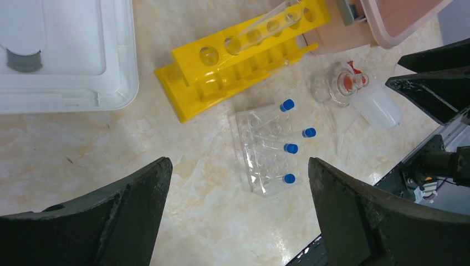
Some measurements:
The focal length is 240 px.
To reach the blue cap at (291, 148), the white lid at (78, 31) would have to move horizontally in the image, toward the right.
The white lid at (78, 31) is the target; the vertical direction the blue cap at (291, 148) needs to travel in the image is up.
